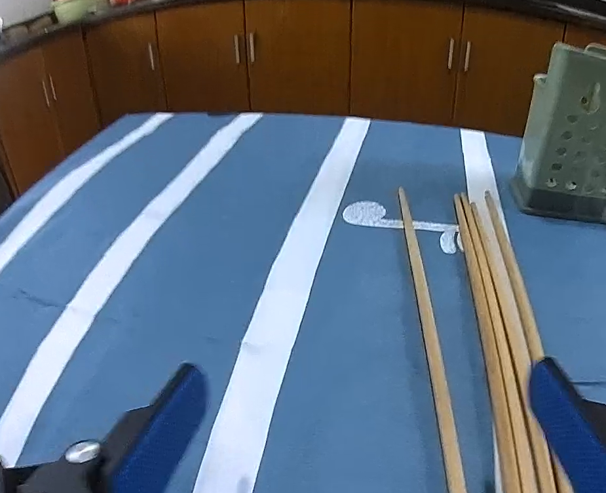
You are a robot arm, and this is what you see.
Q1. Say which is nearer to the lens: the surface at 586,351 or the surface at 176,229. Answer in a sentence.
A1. Pretty sure it's the surface at 586,351.

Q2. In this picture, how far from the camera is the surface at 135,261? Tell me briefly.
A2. 272 millimetres, roughly.

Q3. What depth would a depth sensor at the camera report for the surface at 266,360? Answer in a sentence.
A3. I'd say 204 millimetres.

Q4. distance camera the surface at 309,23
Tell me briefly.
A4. Approximately 1251 millimetres.

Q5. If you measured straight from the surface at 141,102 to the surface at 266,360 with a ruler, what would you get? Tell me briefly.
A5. approx 1644 millimetres

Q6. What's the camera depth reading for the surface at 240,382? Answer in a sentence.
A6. It's about 194 millimetres away.

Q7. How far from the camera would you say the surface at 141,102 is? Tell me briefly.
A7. 1548 millimetres, roughly.

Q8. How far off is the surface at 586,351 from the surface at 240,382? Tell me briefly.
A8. Close to 193 millimetres.

